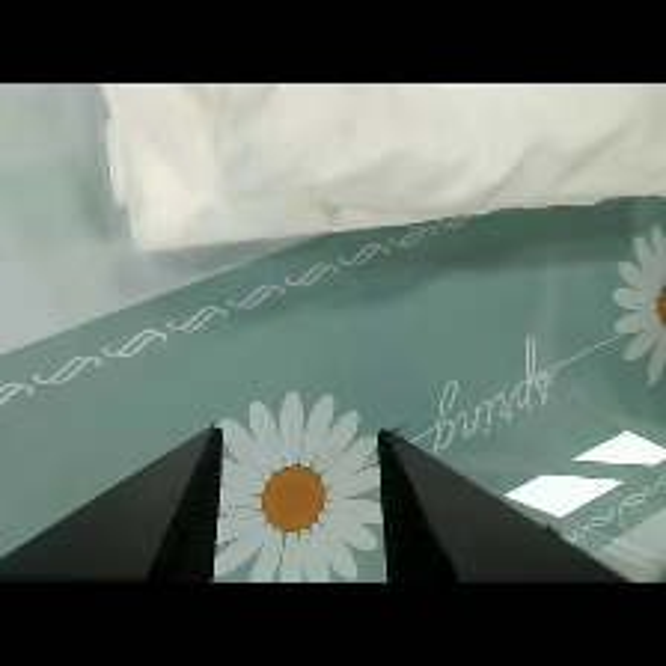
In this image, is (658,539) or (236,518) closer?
(236,518)

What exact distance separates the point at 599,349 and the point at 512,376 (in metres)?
0.071

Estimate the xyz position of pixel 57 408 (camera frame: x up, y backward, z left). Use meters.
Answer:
(-0.031, -0.344, 0.121)

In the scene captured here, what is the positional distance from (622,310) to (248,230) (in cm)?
26.5

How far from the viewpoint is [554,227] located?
455 mm

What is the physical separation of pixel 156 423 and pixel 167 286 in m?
0.070

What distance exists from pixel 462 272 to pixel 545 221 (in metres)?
0.071

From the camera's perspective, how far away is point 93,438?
1.150ft

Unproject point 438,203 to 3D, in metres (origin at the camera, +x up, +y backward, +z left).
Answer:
(0.083, -0.420, -0.075)

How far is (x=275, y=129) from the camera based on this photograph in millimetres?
382

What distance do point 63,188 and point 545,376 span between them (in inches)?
12.04

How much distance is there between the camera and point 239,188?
1.231 ft

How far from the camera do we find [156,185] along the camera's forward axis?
0.359 meters

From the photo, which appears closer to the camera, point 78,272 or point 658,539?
point 78,272

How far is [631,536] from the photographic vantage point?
1.604ft

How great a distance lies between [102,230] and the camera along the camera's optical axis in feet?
1.145

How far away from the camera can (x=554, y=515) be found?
462 mm

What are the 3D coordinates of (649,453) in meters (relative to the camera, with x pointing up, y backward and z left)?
(-0.075, -0.491, -0.234)

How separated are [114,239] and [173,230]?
0.030m

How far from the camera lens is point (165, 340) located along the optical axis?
36.2 cm

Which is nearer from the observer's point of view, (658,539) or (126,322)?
(126,322)
